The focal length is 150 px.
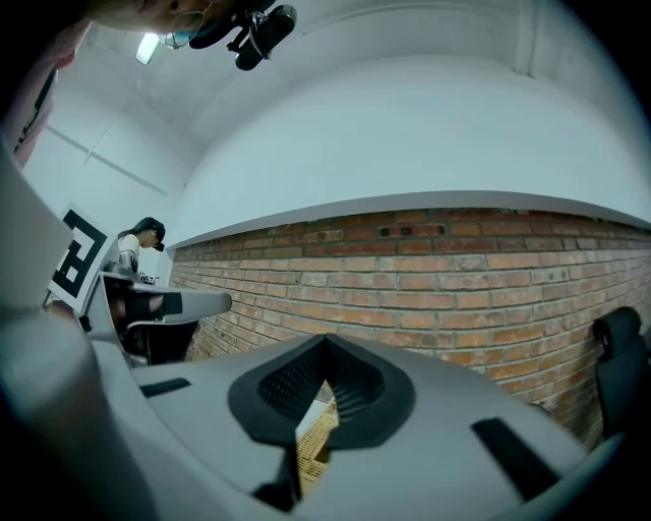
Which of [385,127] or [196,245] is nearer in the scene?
[385,127]

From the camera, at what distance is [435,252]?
420 mm

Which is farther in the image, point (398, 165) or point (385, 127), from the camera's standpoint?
point (385, 127)

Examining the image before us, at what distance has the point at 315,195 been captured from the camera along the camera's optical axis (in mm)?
489

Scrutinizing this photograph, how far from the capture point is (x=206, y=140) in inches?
66.18

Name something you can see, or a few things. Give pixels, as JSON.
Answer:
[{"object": "box", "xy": [312, 444]}]

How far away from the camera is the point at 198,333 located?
811 mm

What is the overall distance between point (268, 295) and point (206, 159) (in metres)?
1.986

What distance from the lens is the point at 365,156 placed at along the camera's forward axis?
1.475ft

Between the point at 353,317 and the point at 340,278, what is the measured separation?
0.462 ft

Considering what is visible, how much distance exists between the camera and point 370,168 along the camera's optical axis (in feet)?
1.412

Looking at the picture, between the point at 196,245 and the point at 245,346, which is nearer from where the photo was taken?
the point at 245,346

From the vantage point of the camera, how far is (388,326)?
42.2 centimetres

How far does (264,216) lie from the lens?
1.899ft

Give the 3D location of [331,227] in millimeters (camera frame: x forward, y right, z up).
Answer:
(599, 23, 117)

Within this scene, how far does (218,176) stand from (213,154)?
2.704 feet

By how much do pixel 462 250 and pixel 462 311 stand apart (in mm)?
185

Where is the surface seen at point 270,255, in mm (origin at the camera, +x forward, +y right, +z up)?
(699, -260, 5)
